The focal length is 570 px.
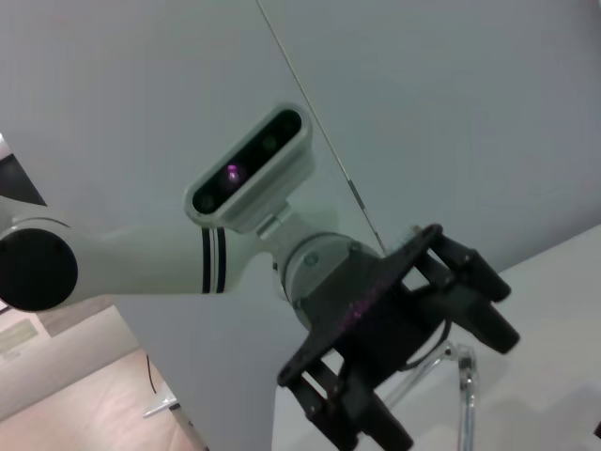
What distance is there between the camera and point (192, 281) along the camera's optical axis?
451mm

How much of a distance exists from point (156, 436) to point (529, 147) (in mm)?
2047

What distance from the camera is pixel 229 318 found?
76.7 cm

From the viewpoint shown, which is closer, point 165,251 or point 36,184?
point 165,251

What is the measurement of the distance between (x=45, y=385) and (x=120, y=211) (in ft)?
10.13

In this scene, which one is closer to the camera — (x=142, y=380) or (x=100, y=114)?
(x=100, y=114)

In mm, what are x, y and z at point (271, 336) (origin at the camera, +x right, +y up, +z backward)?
(-48, -150, -776)

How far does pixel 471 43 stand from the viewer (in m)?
0.68

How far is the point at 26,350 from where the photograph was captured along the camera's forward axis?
10.985ft

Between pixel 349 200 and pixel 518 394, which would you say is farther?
pixel 349 200

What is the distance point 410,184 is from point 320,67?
18.4cm

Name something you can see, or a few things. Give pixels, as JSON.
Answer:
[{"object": "glasses", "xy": [462, 377]}]

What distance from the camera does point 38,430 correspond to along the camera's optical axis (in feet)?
9.55

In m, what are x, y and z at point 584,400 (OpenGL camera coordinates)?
(0.241, -0.151, -0.499)

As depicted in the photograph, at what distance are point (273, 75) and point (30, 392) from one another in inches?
130.91

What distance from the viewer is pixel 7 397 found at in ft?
11.09

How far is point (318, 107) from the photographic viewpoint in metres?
0.69

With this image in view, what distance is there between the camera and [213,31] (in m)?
0.66
